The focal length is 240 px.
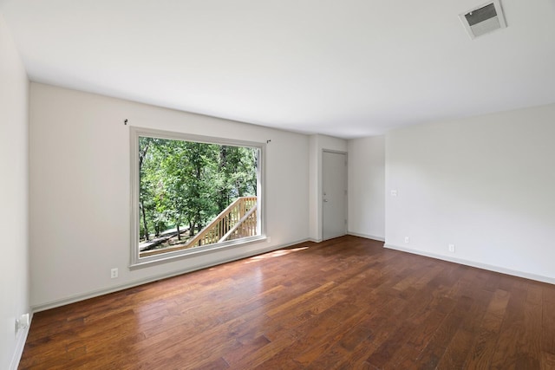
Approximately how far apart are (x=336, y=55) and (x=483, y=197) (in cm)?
347

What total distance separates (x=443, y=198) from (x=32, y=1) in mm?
5220

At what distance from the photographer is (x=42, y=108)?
2.52m

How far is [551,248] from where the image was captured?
3.16 meters

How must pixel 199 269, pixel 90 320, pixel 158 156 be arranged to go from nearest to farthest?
pixel 90 320, pixel 199 269, pixel 158 156

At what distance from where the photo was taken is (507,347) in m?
1.96

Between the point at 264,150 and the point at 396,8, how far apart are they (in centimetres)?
329

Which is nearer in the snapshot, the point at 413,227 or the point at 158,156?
the point at 413,227

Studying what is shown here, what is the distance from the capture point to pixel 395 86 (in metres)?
2.57

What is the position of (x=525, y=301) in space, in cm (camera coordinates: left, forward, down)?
(-284, 271, 133)

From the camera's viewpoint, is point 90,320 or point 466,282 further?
point 466,282

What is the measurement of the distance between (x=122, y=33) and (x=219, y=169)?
5053mm

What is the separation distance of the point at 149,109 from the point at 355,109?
113 inches

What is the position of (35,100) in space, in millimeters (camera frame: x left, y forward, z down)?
(2533, 2484, -882)

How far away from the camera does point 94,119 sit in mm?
2799

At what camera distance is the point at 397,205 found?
4664 millimetres

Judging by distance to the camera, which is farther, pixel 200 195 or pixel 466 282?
pixel 200 195

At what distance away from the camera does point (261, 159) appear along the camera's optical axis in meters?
4.52

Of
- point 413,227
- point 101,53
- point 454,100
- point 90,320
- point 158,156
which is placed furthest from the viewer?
point 158,156

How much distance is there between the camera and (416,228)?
14.5 feet

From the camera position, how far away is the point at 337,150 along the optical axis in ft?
18.5

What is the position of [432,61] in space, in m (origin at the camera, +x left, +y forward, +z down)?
(-1.34, 2.05, -1.07)

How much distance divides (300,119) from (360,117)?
960 millimetres
